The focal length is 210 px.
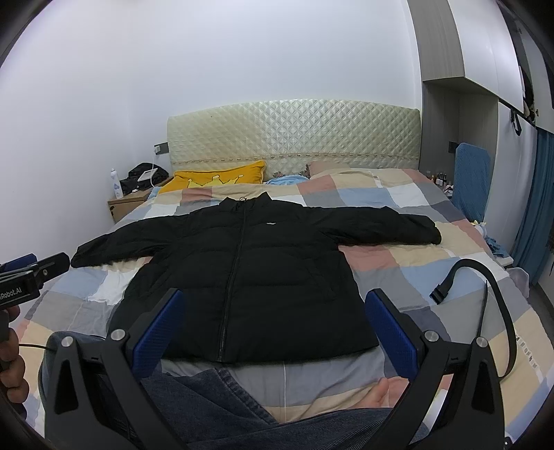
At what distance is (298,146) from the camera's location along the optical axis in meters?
1.26

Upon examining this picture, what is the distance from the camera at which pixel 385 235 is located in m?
0.62

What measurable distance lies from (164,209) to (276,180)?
64.4 cm

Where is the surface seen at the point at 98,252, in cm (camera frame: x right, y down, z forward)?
(-68.5, 9.3, 61.2)

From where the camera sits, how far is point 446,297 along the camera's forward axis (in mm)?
398

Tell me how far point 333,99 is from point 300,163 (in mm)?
474

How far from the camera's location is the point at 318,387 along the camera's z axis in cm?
28.4

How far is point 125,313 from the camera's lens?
1.135 feet

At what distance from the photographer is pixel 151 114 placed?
4.227ft

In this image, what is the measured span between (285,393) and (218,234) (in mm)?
493

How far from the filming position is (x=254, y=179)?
115.8cm

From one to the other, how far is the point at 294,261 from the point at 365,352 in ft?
0.92

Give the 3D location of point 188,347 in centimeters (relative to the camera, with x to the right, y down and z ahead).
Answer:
(-14.8, 20.4, 30.4)

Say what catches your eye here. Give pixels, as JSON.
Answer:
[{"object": "black strap", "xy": [506, 311]}, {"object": "blue chair", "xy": [471, 180]}]

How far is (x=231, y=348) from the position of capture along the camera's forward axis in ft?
0.98

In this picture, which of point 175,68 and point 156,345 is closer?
point 156,345

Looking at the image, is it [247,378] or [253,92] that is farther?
[253,92]

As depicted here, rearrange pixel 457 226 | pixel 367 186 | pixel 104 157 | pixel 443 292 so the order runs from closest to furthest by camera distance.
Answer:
pixel 443 292 → pixel 457 226 → pixel 367 186 → pixel 104 157
